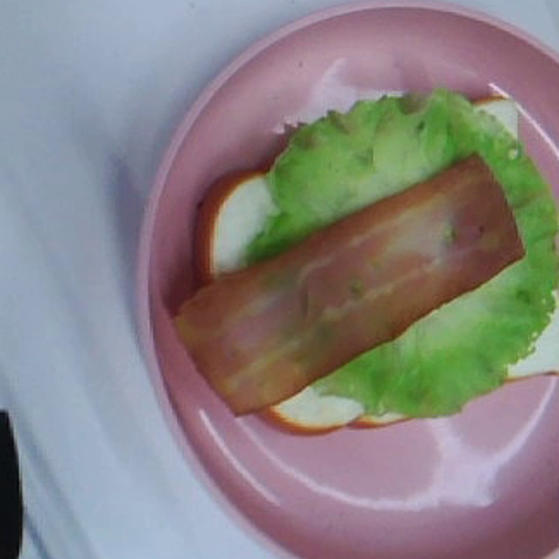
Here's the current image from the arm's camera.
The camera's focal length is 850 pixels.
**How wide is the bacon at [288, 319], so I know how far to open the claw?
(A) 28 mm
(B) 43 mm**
B

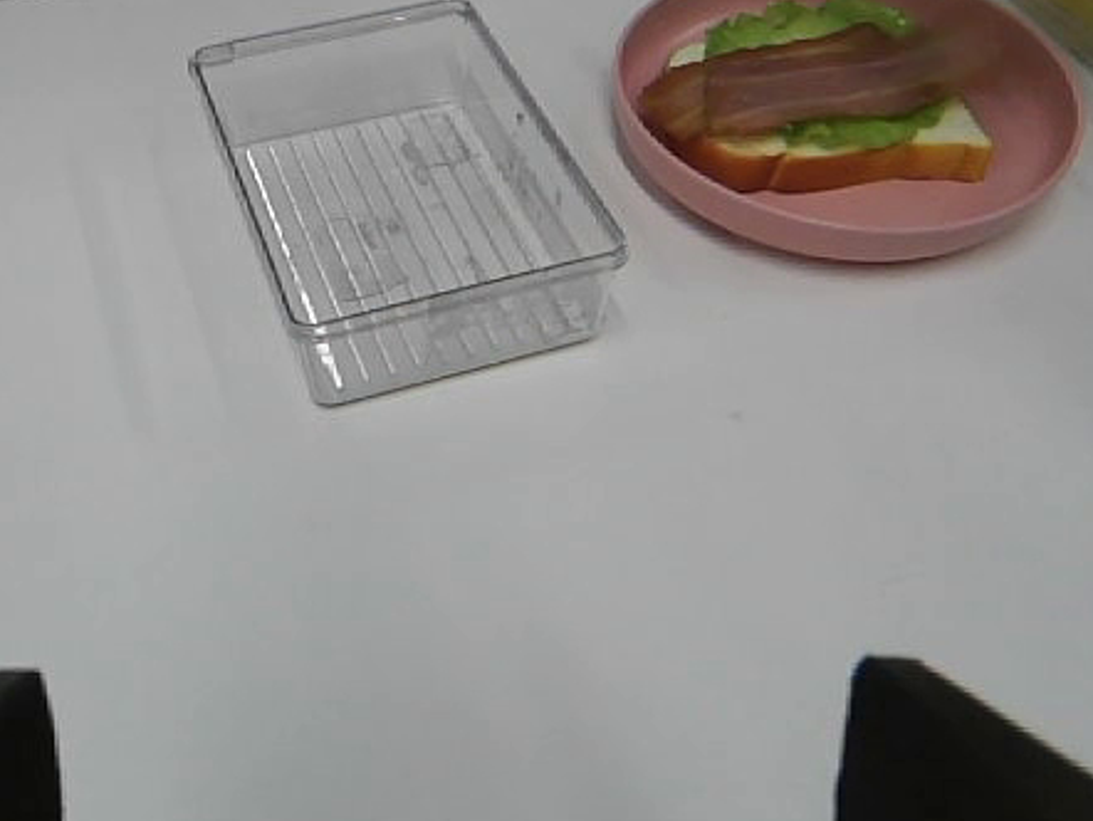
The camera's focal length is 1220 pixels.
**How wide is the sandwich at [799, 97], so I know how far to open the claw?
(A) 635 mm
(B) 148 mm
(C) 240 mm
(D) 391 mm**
B

